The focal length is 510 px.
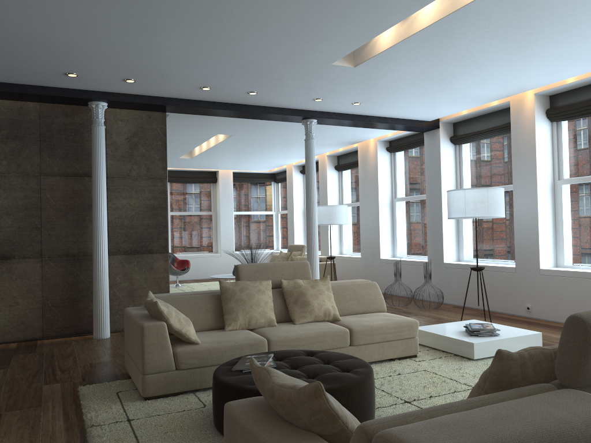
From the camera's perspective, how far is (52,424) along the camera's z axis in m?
3.40

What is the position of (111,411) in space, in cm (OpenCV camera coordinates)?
(-128, 133, 358)

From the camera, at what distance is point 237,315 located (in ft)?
14.8

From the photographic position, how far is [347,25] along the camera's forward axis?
4.37 metres

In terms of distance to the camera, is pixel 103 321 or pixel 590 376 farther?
pixel 103 321

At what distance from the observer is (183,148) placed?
34.3 ft

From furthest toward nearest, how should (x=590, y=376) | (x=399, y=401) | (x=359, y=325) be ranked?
(x=359, y=325)
(x=399, y=401)
(x=590, y=376)

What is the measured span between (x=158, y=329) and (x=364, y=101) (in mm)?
4462

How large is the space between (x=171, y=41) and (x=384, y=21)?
190 centimetres

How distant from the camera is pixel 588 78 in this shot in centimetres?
615

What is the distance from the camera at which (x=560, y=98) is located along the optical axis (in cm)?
677

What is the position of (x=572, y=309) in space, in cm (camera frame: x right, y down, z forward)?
(343, 109, 635)

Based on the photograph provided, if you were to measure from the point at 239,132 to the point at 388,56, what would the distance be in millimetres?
4187

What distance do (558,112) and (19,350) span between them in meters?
7.20

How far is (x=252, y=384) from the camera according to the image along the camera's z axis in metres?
3.00

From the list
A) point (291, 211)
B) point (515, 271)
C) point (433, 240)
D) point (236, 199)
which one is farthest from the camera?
point (236, 199)

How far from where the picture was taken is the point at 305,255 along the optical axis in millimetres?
11598

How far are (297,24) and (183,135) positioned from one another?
5131 mm

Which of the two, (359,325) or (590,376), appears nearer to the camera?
(590,376)

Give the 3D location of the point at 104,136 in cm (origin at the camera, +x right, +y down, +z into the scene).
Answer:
(-237, -106, 636)

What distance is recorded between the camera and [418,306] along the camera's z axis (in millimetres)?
7828

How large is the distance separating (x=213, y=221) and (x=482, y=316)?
897 cm
